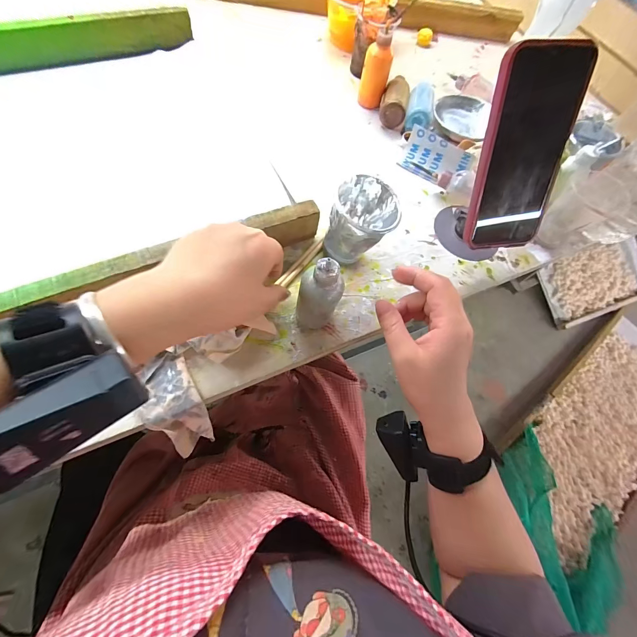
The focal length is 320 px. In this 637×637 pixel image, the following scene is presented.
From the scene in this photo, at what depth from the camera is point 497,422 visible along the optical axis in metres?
1.17

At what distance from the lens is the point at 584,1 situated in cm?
38.2

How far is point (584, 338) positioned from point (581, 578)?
88.7 cm

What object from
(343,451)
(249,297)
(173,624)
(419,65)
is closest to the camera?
(173,624)

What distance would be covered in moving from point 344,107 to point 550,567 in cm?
125.6

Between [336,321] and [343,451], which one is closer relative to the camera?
[336,321]

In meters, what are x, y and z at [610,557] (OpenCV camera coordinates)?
(0.912, 0.747, 0.984)

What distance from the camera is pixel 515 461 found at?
105.5cm

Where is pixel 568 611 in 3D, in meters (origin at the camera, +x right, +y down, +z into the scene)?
(0.652, 0.762, 0.822)

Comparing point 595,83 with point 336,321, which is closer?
point 336,321

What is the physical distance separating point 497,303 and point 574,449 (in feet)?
1.94

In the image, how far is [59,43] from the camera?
402mm

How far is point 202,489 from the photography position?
1.177ft

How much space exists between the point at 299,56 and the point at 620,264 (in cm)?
179.3

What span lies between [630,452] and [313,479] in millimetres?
1432

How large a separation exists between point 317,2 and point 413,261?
0.53 m

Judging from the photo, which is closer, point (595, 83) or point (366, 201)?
point (366, 201)

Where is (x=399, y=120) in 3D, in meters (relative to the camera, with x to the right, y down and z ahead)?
(0.114, -0.277, 0.442)

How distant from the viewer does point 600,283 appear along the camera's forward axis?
144.6cm

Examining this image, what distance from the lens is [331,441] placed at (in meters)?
0.44

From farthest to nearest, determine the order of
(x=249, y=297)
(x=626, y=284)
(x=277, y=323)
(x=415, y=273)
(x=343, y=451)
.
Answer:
1. (x=626, y=284)
2. (x=343, y=451)
3. (x=277, y=323)
4. (x=415, y=273)
5. (x=249, y=297)

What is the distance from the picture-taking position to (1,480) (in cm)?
13.5

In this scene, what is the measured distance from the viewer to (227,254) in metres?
0.22
